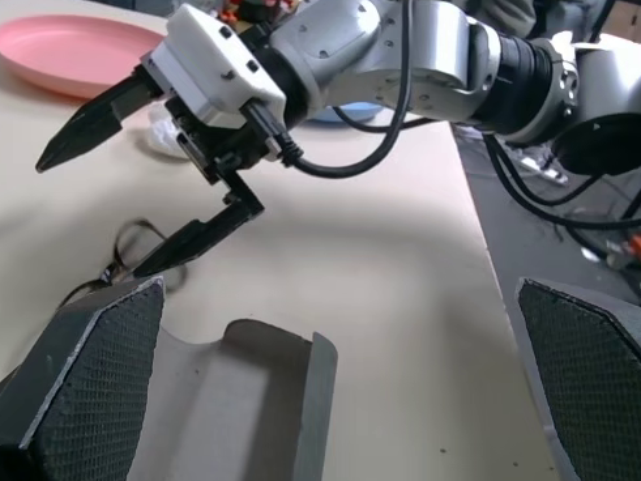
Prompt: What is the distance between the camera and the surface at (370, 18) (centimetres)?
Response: 28.9

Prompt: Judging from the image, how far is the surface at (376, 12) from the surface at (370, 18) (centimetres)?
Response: 0.9

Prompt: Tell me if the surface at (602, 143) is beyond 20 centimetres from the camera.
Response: Yes

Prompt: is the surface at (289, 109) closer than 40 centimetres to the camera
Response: Yes

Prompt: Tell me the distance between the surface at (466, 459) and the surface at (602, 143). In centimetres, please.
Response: 22.3

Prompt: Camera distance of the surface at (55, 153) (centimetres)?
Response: 27.2

